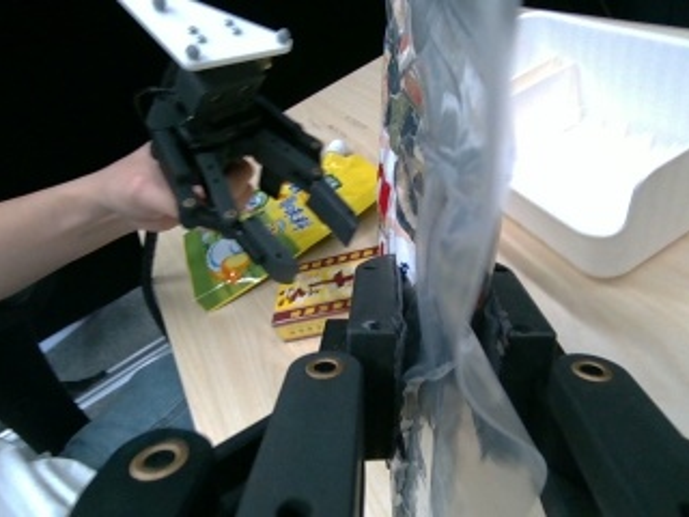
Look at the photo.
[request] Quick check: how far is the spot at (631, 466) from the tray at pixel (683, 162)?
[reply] 24.5 cm
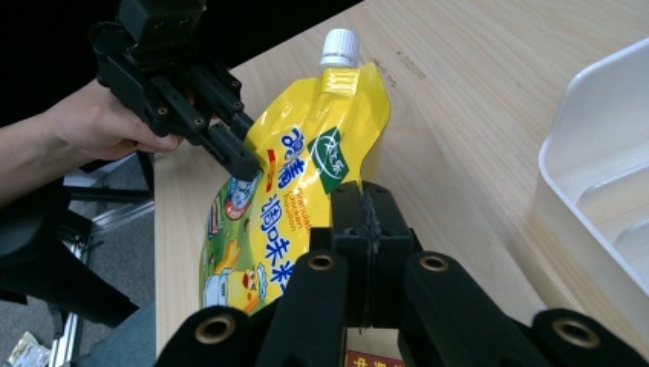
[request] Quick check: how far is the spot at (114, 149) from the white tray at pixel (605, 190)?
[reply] 36.8 cm
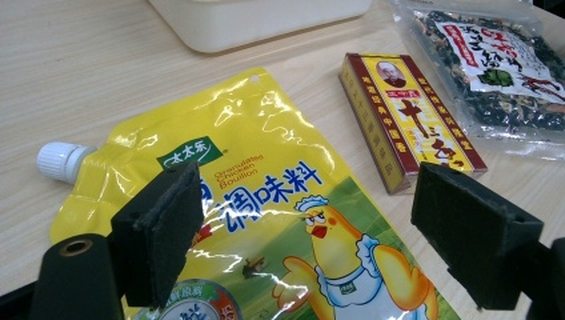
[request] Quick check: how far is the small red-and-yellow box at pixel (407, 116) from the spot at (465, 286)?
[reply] 14.2 cm
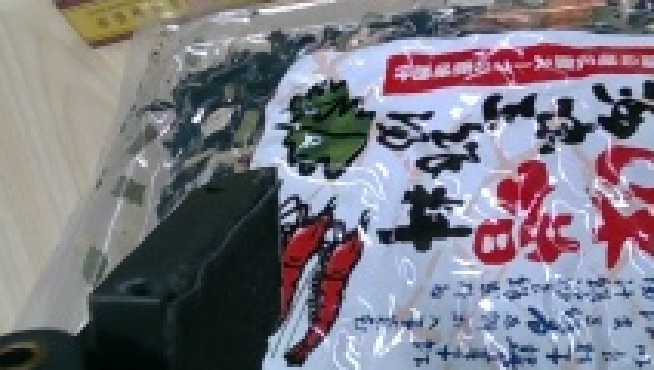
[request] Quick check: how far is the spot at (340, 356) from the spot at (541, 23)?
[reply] 10.7 cm
